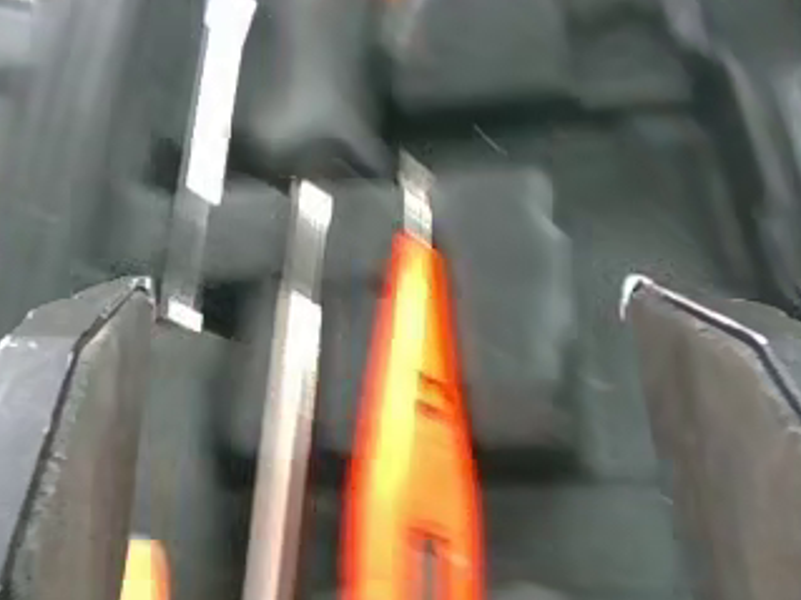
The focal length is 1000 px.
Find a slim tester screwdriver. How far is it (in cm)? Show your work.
Pixel: (410, 510)
Endpoints: (344, 498), (477, 501)
Size in pixels = √((477 - 344)² + (501 - 498)²) = 133 px
Physical size ≈ 2.0 cm
Distance from the camera = focal length · physical size / size in pixels = 1000 · 2.0 / 133 = 15.0 cm
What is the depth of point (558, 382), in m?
0.154
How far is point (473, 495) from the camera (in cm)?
15.9
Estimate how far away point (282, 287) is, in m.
0.177
